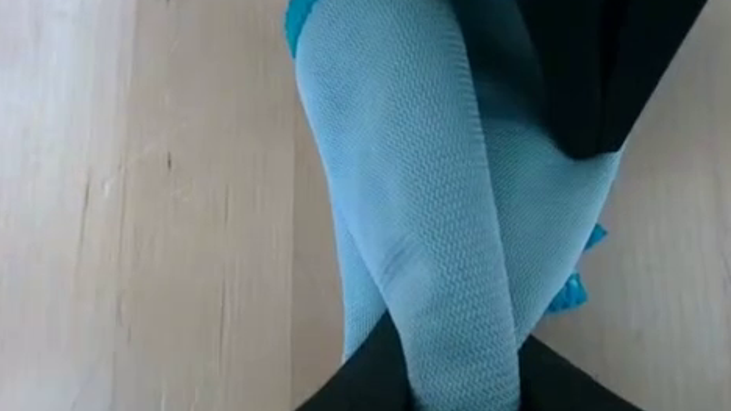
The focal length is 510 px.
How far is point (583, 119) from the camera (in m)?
0.09
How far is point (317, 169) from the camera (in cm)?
11.1
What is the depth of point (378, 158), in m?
0.09
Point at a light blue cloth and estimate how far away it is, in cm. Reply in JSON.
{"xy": [466, 205], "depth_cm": 8.4}
